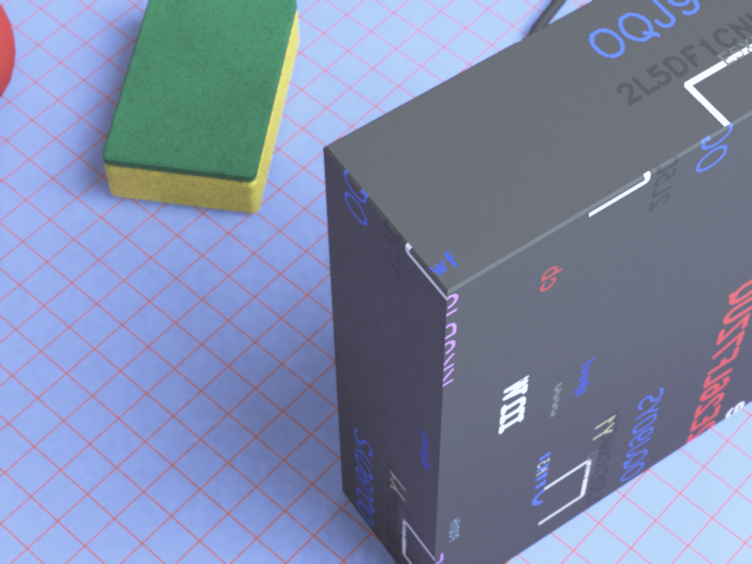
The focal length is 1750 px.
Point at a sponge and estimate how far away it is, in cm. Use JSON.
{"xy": [203, 103], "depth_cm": 73.0}
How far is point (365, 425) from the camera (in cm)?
58.9
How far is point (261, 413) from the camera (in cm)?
68.3
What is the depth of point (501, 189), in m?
0.47
